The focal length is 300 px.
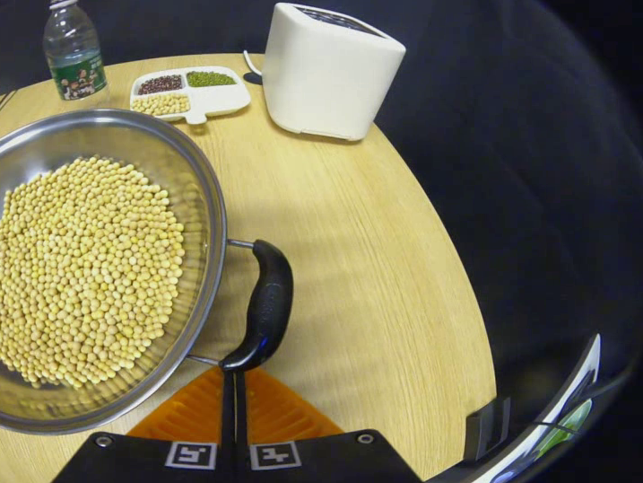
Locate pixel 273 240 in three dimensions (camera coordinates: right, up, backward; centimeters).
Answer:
(-3.7, 0.1, -22.4)

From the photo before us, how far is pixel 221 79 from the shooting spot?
0.325 meters

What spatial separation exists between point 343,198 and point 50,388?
297 millimetres

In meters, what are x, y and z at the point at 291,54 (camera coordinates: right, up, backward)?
(-0.012, 0.202, -0.220)

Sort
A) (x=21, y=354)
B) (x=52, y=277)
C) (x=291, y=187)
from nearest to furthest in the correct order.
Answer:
(x=21, y=354), (x=52, y=277), (x=291, y=187)

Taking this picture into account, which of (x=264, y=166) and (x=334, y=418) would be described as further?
(x=264, y=166)

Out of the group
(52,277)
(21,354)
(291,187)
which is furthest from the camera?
(291,187)

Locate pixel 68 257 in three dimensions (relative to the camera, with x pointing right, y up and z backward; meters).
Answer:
(-0.181, -0.014, -0.147)

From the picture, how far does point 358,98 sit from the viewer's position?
260 mm

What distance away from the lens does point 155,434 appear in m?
0.062

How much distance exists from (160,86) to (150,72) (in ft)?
0.352

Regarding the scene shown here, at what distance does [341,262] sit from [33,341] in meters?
0.246

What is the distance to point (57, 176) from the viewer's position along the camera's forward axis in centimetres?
16.8

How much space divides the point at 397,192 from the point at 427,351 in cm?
18.3

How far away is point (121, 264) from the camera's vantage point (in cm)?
16.1

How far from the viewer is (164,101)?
0.262 metres

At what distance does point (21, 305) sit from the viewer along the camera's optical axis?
11.4 cm

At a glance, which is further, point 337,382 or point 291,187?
point 291,187

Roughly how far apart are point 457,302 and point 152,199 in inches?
11.49

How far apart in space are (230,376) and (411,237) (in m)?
0.220

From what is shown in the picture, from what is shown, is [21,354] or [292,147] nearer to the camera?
[21,354]

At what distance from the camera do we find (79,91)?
0.173 m

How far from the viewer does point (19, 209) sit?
0.139 m
